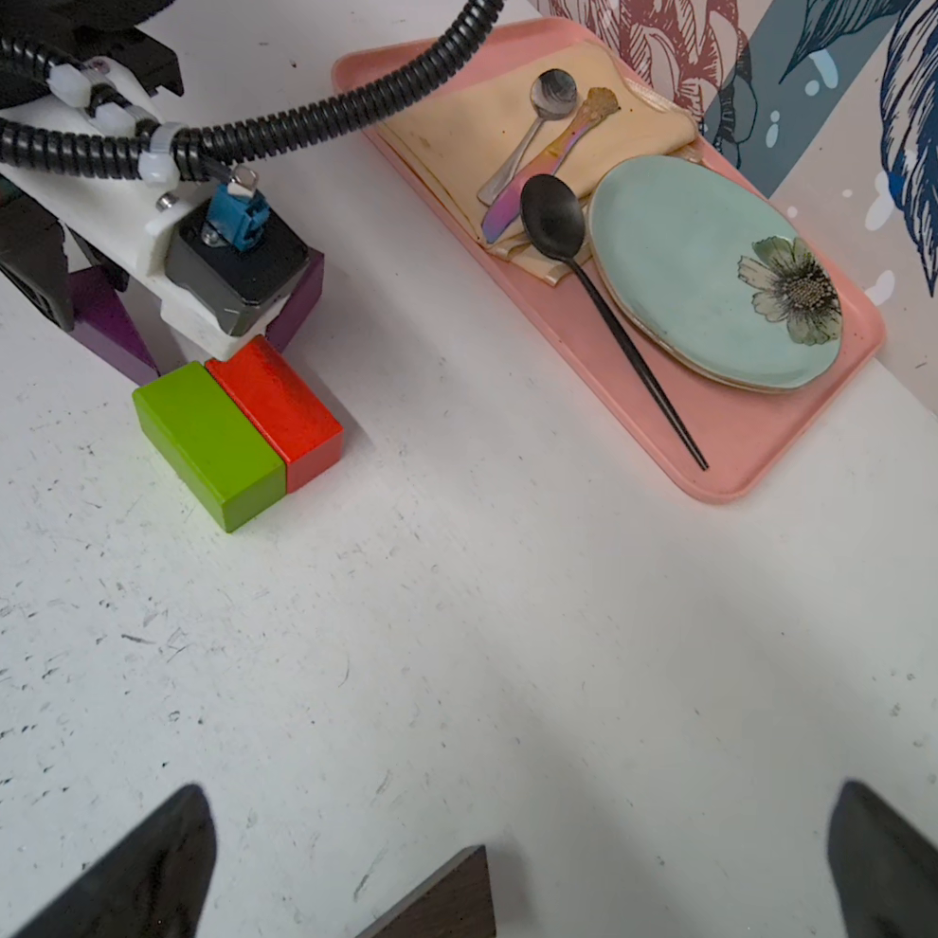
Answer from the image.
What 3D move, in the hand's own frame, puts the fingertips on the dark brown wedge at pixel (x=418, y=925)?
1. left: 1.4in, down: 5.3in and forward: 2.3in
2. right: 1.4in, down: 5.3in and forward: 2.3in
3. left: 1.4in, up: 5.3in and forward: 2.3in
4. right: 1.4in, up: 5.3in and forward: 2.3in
1. left: 1.4in, down: 5.3in and forward: 2.3in
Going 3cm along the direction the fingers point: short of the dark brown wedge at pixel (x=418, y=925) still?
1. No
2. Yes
2. Yes
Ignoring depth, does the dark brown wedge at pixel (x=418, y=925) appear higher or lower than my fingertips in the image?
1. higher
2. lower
2. lower
